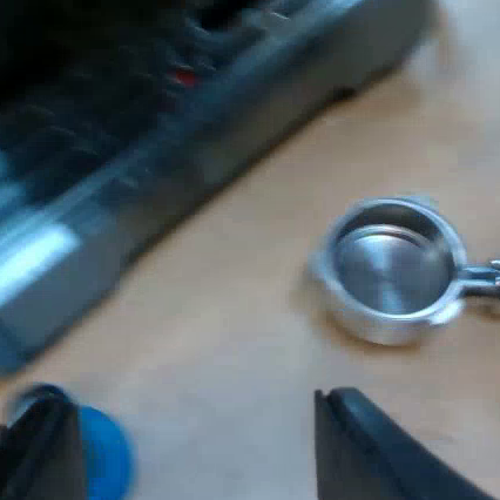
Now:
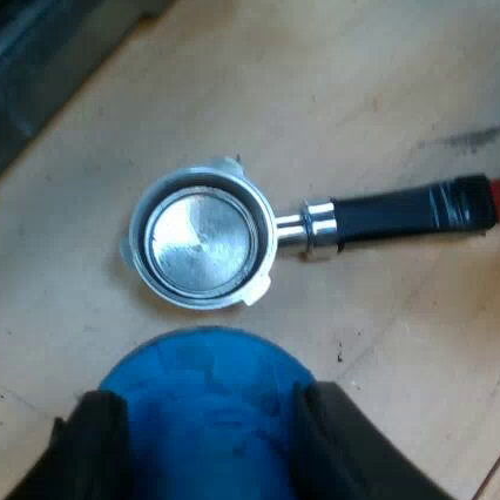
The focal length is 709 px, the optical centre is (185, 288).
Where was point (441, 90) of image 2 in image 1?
out of view
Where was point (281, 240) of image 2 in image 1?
[466, 288]
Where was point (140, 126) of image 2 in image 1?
[329, 183]
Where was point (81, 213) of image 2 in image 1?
[267, 246]
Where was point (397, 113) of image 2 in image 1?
out of view
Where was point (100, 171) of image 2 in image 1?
[288, 215]
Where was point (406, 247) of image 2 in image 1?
out of view
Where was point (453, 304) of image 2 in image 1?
out of view
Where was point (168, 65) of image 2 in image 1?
[361, 138]
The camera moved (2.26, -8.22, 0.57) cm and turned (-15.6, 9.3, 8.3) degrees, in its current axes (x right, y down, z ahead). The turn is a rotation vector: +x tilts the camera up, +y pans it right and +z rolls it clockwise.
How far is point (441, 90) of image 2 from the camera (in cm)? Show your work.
In image 1: out of view, so can't triangulate
Estimated depth ≈ 36.2 cm
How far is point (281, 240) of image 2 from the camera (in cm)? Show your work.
In image 1: (466, 288)
Lens distortion: small
Without the rotation = (466, 288) rotated by (15.6, -9.3, -8.3) degrees = (332, 62)
Shift in y = 62 − 240 = -178 px
Pixels from centre = 62 − 288 = -226 px
Depth = (focal length × move down − pixels from centre × move ahead) / shift = (709 × (-8.22) − (-226) × 0.57) / (-178) = (-5827.98 − (-128.82)) / (-178) = -5699.16 / (-178) = 32.0 cm
